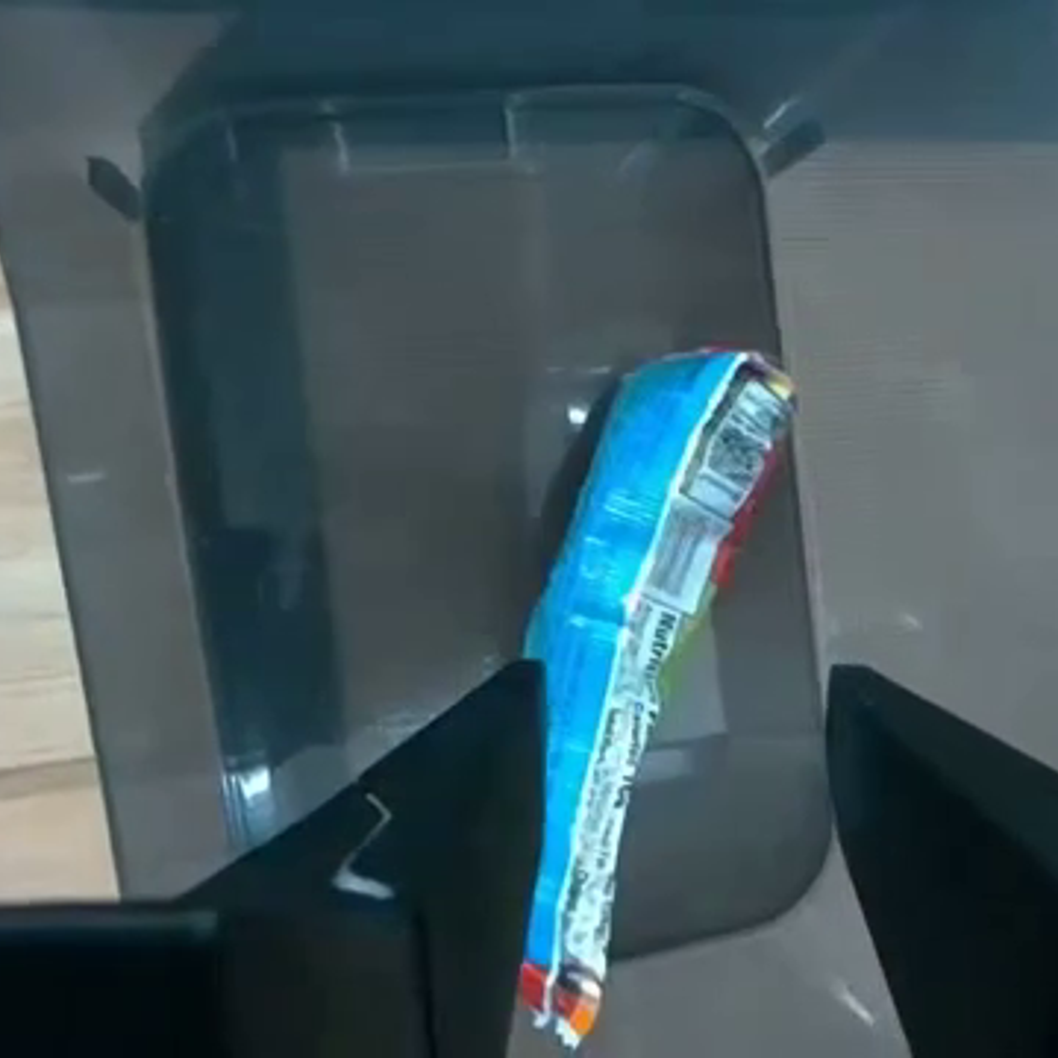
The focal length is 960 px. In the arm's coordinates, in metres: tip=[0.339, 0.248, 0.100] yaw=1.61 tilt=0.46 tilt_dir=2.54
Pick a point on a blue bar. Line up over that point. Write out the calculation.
Blue bar: pixel (639, 636)
Going straight down, the gripper lands at: (570, 656)
Gap right in the picture: about 0.012 m
Gap up in the picture: about 0.004 m
Picture right, in the arm's axes = (cos(yaw), sin(yaw)) = (cos(1.61), sin(1.61)) = (-0.039, 0.999)
Picture up, in the arm's axes = (-sin(yaw), cos(yaw)) = (-0.999, -0.039)
Move = gap right * picture right + gap up * picture up = 0.012 * (-0.039, 0.999) + 0.004 * (-0.999, -0.039) = (-0.004, 0.012) m
Target = tip + move = (0.339, 0.248) + (-0.004, 0.012) = (0.335, 0.260) m
Length of the move = sqrt((-0.004)^2 + 0.012^2) = 0.013 m
Lined up before the move (within 0.02 m)? 0.013 < 0.02, so yes
